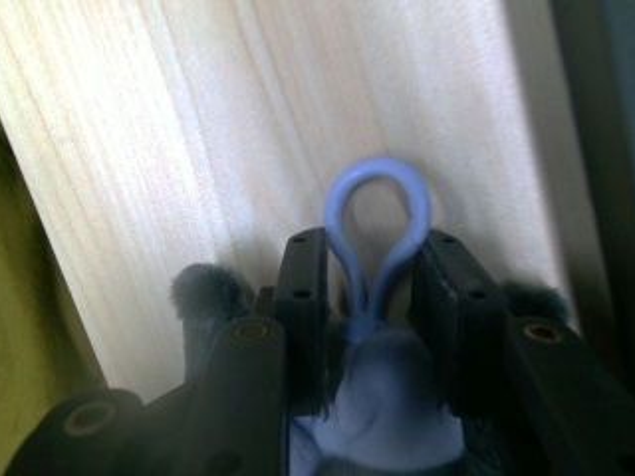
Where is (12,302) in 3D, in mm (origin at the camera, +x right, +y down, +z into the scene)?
(-133, 28, 191)

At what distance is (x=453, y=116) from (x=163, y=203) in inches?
3.20

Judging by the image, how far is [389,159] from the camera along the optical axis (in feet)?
0.340

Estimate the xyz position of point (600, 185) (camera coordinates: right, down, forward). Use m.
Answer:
(0.063, -0.012, 0.094)

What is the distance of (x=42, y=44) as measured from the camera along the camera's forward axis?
0.403 feet

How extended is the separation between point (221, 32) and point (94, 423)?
0.092m

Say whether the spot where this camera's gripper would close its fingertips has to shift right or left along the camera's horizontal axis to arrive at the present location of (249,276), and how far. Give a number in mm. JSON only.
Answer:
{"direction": "left", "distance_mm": 30}

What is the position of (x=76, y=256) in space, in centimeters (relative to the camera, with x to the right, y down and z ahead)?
(-7.4, 0.6, 13.5)

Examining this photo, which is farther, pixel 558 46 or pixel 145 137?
pixel 145 137

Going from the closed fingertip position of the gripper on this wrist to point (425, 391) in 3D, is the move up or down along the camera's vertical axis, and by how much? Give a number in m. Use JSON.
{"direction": "down", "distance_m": 0.020}

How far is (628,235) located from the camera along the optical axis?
9.4 centimetres

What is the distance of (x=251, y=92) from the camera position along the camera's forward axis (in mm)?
110

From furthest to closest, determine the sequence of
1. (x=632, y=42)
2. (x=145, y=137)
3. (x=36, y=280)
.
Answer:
(x=36, y=280) > (x=145, y=137) > (x=632, y=42)

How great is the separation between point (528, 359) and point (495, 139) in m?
0.056

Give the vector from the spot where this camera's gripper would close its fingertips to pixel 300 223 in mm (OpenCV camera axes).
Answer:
(-17, -12, 2)

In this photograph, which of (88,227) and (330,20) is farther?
(88,227)

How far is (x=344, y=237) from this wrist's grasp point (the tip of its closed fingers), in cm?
1.9

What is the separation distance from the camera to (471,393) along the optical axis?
0.073 m

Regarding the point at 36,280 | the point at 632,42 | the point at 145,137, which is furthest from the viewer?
the point at 36,280

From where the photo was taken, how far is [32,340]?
19.4cm

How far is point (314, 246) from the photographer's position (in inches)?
3.48

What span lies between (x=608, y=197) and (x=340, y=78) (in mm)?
67

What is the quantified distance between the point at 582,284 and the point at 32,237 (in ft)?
0.698

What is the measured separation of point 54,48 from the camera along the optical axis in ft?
0.400

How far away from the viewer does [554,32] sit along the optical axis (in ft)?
0.296

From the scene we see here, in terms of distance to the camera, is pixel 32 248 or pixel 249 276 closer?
pixel 249 276

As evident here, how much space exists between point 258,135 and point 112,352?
85 mm
